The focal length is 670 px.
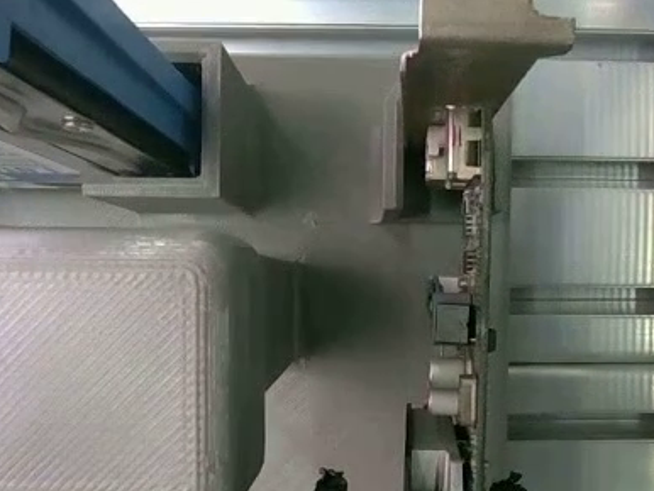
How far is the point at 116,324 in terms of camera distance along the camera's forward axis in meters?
0.063

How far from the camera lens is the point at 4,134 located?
0.427ft

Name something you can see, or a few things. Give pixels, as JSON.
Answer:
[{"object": "gpu", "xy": [470, 246]}]

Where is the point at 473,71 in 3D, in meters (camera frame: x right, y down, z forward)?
(0.021, -0.025, 0.095)

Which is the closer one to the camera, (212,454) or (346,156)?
(212,454)

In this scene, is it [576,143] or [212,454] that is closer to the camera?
[212,454]

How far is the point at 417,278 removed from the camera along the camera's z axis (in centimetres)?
20.2

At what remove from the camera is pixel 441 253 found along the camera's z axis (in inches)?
7.95

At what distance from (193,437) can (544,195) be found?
16.8 centimetres

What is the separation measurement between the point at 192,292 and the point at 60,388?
0.015 m

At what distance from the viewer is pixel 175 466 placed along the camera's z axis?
61mm

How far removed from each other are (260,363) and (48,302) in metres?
0.023

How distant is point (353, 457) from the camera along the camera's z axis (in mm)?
200

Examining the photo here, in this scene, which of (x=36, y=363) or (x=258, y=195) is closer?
(x=36, y=363)

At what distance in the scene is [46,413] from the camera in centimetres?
6.3

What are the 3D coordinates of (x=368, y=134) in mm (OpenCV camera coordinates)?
(13, -33, 205)

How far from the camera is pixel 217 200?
0.560ft

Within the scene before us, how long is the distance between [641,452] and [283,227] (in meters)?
0.133
